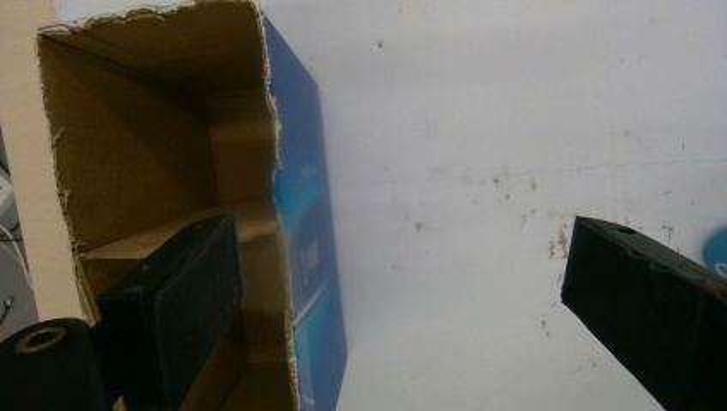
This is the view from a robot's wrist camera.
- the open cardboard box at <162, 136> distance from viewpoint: 24.6 centimetres
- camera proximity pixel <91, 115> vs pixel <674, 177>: pixel <91, 115>
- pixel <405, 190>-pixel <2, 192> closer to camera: pixel <405, 190>
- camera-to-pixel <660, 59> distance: 29.8 centimetres
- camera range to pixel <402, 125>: 31.5 centimetres
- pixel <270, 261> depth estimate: 33.1 centimetres
